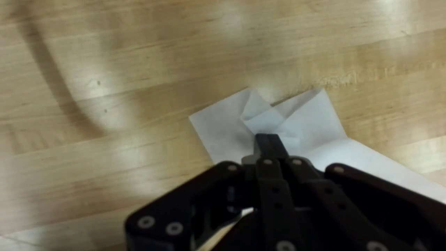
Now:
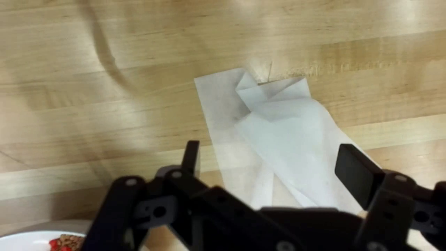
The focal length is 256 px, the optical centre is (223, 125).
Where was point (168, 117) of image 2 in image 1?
[171, 152]
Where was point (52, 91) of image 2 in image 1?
[20, 131]
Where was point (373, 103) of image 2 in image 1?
[429, 113]
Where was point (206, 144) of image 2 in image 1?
hidden
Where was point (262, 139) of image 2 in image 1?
hidden
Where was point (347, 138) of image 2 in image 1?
[400, 159]
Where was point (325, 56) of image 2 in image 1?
[364, 59]
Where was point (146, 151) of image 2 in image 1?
[146, 199]
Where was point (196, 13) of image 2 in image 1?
[199, 18]
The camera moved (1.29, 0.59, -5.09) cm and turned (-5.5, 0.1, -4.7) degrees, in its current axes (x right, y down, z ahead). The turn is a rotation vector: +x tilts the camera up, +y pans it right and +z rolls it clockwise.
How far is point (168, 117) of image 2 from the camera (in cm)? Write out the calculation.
Same point in image 1: (171, 152)
Lens distortion: small
Without the rotation = (171, 152) rotated by (5.5, -0.1, 4.7) degrees = (170, 123)
Shift in y = 123 - 117 = 6 px, too small to triangulate
Estimated depth ~ 23.0 cm
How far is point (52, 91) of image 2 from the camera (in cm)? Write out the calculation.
Same point in image 1: (20, 131)
Lens distortion: small
Without the rotation = (20, 131) rotated by (5.5, -0.1, 4.7) degrees = (19, 90)
Shift in x = 19 - 52 = -33 px
Pixels from centre = 19 - 223 = -204 px
Depth = (focal length * move right - pixels from centre * move ahead) / shift = (256 * 1.29 - (-204) * (-5.09)) / (-33) = (330.24 - 1038.36) / (-33) = -708.12 / (-33) = 21.5 cm
